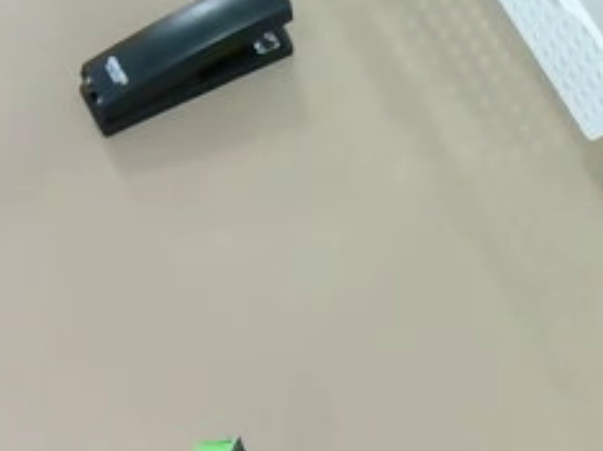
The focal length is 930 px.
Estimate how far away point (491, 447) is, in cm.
47.4
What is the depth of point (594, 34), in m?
0.505
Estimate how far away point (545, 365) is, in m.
0.500
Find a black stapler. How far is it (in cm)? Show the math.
Pixel: (229, 34)
Opposite edges: (85, 98), (291, 6)
Size in the image = sqrt((291 - 85)**2 + (98 - 6)**2) = 226 px
True size ~ 11.7 cm
Distance = focal length * true size / size in the image = 930 * 11.7 / 226 = 48.1 cm
